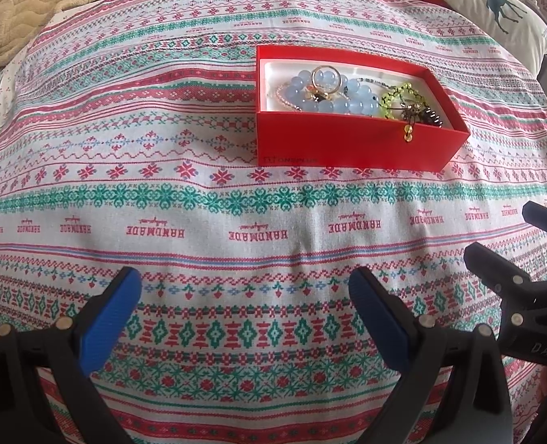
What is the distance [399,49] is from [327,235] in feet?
1.126

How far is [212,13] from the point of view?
0.277 m

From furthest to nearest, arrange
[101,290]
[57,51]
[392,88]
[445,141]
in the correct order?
[57,51] → [392,88] → [445,141] → [101,290]

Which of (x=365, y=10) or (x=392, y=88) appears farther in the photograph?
(x=365, y=10)

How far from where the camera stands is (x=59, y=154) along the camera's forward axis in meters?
0.158

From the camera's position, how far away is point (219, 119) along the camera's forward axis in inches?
8.25

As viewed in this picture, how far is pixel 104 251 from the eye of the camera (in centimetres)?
14.6

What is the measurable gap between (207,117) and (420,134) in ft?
0.604

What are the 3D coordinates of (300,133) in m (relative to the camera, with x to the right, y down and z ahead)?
(0.019, -0.059, 0.161)

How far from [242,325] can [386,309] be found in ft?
0.295

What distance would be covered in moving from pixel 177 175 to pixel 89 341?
5.40 inches

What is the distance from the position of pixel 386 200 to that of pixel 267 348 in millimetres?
140

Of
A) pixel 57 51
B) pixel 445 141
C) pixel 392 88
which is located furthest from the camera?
pixel 57 51

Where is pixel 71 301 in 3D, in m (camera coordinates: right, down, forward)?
(-0.143, 0.063, 0.130)

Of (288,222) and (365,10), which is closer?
(288,222)

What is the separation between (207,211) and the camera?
169 mm

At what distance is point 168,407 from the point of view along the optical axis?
108 millimetres

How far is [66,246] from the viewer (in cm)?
14.6

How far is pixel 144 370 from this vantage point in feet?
0.379

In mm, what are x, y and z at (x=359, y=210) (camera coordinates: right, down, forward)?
(66, -8, 181)

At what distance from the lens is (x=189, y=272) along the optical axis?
152mm

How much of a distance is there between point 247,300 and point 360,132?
0.444 ft

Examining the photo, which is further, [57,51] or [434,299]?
[57,51]
